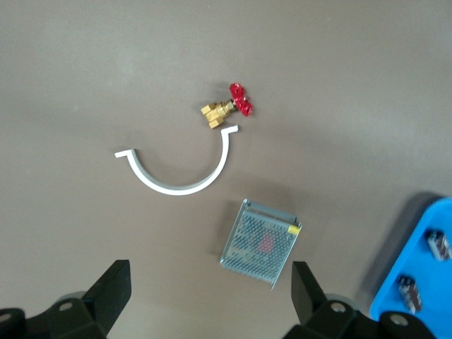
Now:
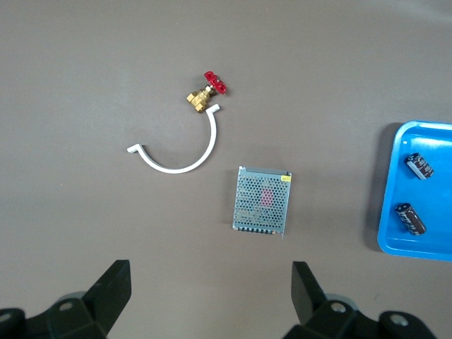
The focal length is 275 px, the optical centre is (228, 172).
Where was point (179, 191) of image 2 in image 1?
[169, 210]
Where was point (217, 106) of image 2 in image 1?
[235, 128]
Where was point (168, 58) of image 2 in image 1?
[188, 49]
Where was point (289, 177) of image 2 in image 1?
[297, 230]
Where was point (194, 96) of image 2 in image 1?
[211, 109]
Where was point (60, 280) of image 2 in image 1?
[13, 274]
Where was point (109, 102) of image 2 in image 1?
[103, 88]
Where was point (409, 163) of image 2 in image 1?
[429, 240]
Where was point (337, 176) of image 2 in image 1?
[348, 232]
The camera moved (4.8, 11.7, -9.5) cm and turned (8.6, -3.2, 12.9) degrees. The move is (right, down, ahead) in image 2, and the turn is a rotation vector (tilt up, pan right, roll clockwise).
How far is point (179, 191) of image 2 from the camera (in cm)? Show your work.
In image 1: (169, 210)
Lens distortion: small
Corrected for the turn = (169, 210) rotated by (-8.6, 3.2, -12.9) degrees = (198, 263)
Parallax in y = 263 - 191 = 72 px
Pixels from centre = 263 - 172 = 91 px
Depth = (focal length · move down - pixels from centre · move ahead) / parallax = (275 · 11.7 - 91 · (-9.5)) / 72 = (3217.5 - (-864.5)) / 72 = 4082 / 72 = 56.7 cm
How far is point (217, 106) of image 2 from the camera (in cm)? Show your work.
In image 1: (235, 128)
Lens distortion: small
Corrected for the turn = (235, 128) rotated by (-8.6, 3.2, -12.9) degrees = (245, 167)
Parallax in y = 167 - 106 = 61 px
Pixels from centre = 167 - 172 = -5 px
Depth = (focal length · move down - pixels from centre · move ahead) / parallax = (275 · 11.7 - (-5) · (-9.5)) / 61 = (3217.5 - 47.5) / 61 = 3170 / 61 = 52.0 cm
